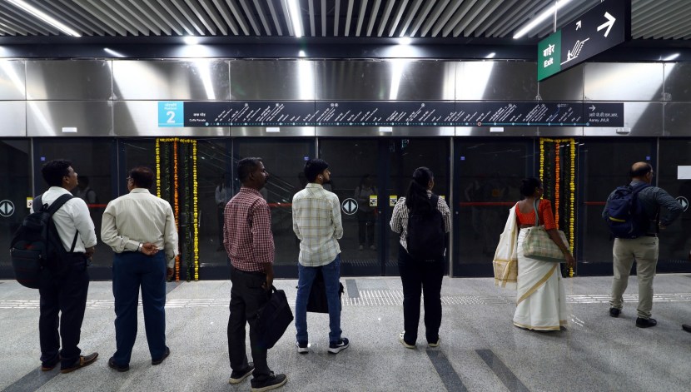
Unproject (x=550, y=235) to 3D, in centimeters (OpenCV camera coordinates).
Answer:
(205, 39, 361)

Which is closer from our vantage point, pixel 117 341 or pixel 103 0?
pixel 117 341

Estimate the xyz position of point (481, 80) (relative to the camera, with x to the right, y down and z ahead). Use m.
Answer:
(2.17, -1.85, 5.77)

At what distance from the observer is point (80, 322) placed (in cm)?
294

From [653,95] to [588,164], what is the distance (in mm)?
1515

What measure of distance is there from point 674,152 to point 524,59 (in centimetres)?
302

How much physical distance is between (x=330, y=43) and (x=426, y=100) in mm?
1761

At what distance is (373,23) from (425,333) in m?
4.12

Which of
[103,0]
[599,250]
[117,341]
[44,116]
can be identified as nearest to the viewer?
[117,341]

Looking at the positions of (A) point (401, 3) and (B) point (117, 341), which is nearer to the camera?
(B) point (117, 341)

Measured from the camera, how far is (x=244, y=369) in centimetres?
280

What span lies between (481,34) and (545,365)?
4.74 m

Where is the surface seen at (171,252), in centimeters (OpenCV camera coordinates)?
(-150, 49, 312)

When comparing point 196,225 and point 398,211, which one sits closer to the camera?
point 398,211

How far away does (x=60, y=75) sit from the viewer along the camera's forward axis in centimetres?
559

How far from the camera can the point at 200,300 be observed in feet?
15.5

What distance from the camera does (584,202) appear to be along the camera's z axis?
19.6ft

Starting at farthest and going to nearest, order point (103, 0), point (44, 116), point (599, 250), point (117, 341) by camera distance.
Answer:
point (599, 250) → point (44, 116) → point (103, 0) → point (117, 341)

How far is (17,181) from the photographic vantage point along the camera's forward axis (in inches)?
227

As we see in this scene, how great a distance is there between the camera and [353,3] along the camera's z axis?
15.5 feet

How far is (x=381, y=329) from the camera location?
12.2 ft

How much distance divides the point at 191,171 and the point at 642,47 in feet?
24.8

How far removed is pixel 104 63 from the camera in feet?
18.4
